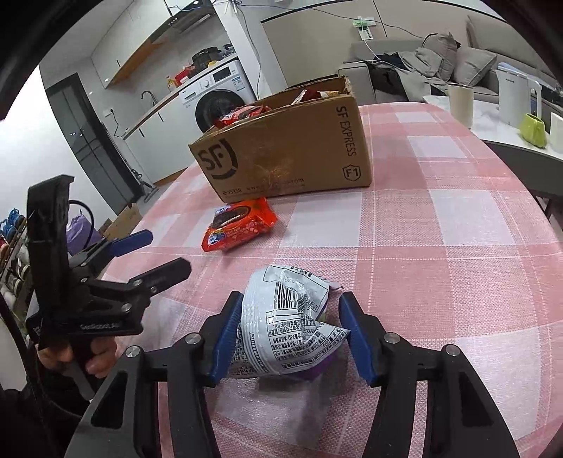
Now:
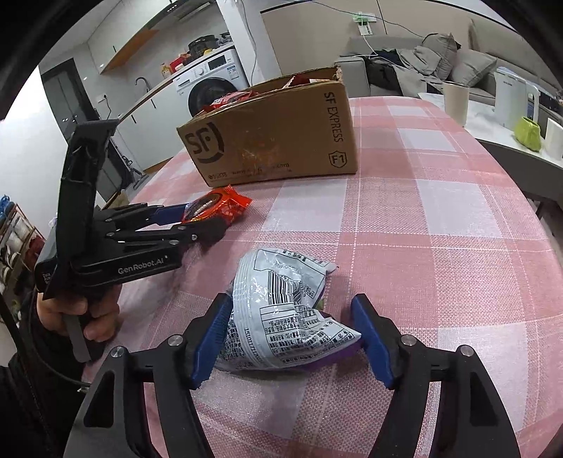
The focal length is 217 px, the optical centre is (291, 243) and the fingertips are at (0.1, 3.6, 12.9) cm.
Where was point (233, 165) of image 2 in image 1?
[247, 180]
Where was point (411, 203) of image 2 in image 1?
[426, 215]
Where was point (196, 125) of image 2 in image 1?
[208, 142]
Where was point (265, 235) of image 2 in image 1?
[284, 251]
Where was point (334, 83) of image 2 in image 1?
[345, 97]
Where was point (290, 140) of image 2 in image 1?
[304, 155]
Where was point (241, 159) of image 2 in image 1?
[255, 174]
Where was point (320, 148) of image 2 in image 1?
[334, 162]
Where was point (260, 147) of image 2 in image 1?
[274, 162]
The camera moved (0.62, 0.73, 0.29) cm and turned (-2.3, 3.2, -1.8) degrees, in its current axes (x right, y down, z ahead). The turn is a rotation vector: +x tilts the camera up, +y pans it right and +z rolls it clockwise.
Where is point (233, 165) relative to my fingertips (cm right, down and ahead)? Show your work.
In image 1: (247, 180)
Lens distortion: small
Corrected for the turn = (247, 180) rotated by (2.3, -3.2, 1.8) degrees = (236, 168)
Parallax in x = 236 - 233 = 3 px, too small to triangulate
Depth by eye ~ 26.8 cm
Right of the camera ~ -7.8 cm
Down from the camera ~ -10.5 cm
From the fingertips = (right, down, depth) - fingertips = (-7.8, -10.5, 26.8) - (0.1, 3.6, 12.9) = (-7.9, -14.1, 13.9) cm
Is that point where the fingertips would close? no
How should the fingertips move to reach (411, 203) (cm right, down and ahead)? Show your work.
In image 1: (426, 215)
Lens distortion: too large to triangulate
Depth by eye ~ 18.8 cm
Right of the camera ~ 11.8 cm
Down from the camera ~ -4.0 cm
From the fingertips = (right, down, depth) - fingertips = (11.8, -4.0, 18.8) - (0.1, 3.6, 12.9) = (11.7, -7.6, 5.9) cm
Is that point where the fingertips would close? no
